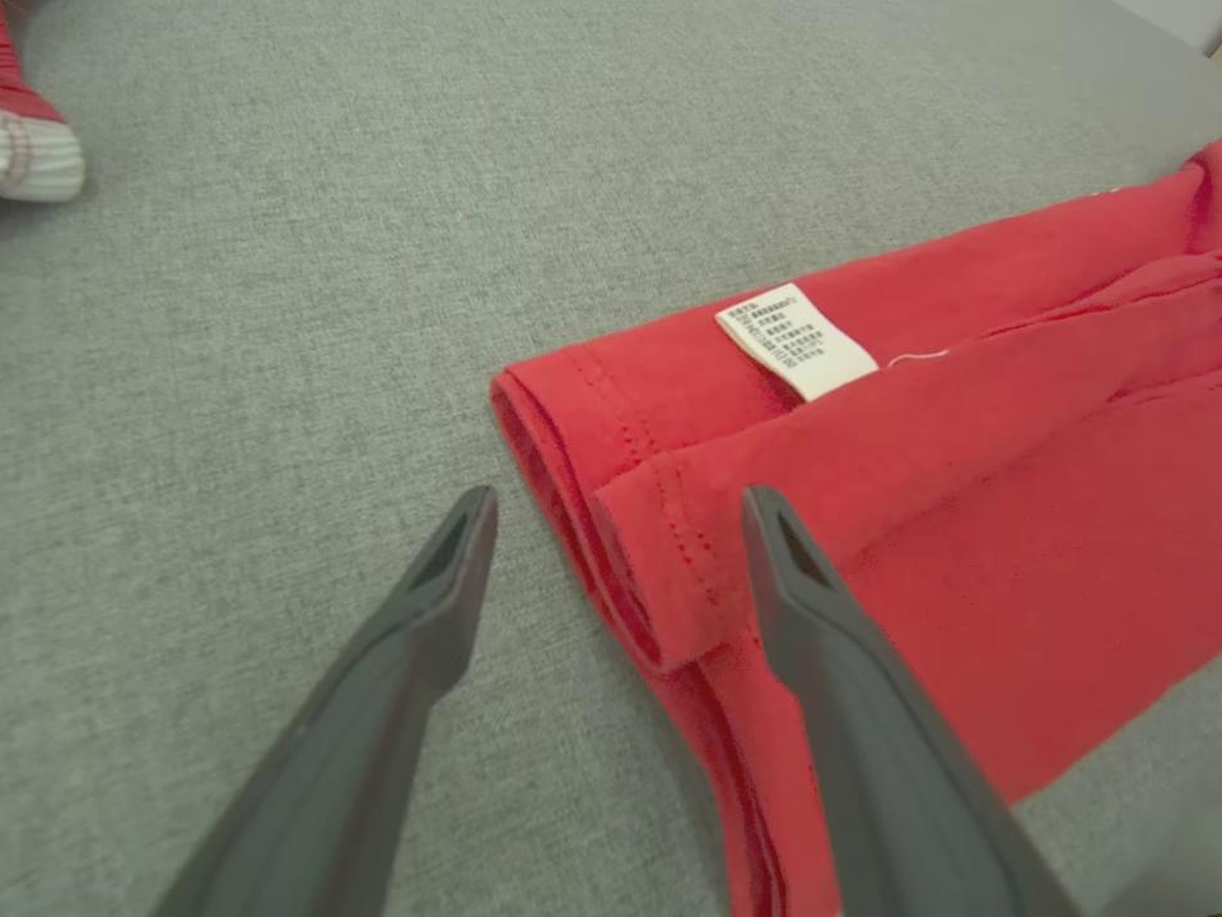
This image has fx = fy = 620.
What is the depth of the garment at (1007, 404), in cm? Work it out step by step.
Real size ≈ 13.1 cm
Opposite edges: (929, 242), (1151, 701)
Size in the image = √((1151 - 929)² + (701 - 242)²) = 510 px
Depth = focal length × real size / size in the image = 620 × 13.1 / 510 = 15.9 cm
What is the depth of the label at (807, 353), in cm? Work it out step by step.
Real size ≈ 2.9 cm
Opposite edges: (749, 299), (840, 385)
Size in the image = √((840 - 749)² + (385 - 299)²) = 125 px
Depth = focal length × real size / size in the image = 620 × 2.9 / 125 = 14.4 cm
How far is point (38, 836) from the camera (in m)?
0.09
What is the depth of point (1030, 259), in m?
0.18
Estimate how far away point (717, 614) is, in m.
0.11
